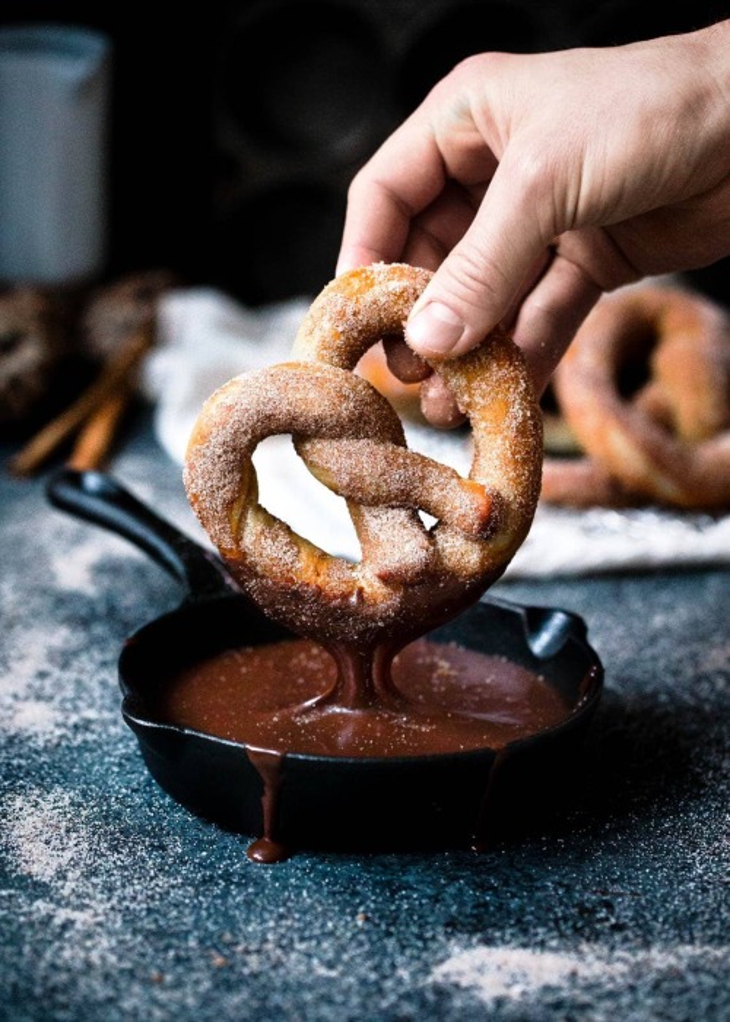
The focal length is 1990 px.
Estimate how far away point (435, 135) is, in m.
0.528
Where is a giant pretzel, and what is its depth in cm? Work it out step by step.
Position in the image: (368, 472)
Endpoints: (324, 641), (421, 270)
Apparent size = sqrt((421 - 324)**2 + (641 - 270)**2) = 383 px
True size ~ 8.9 cm
Distance from the camera = focal length * true size / apparent size = 1990 * 8.9 / 383 = 46.2 cm
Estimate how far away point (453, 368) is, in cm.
47.1
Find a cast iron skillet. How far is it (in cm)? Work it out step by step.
Position in the image: (332, 780)
Endpoints: (47, 495), (568, 784)
Apparent size = sqrt((568 - 47)**2 + (784 - 495)**2) = 596 px
True size ~ 13.5 cm
Distance from the camera = focal length * true size / apparent size = 1990 * 13.5 / 596 = 45.1 cm
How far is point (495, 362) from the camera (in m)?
0.472
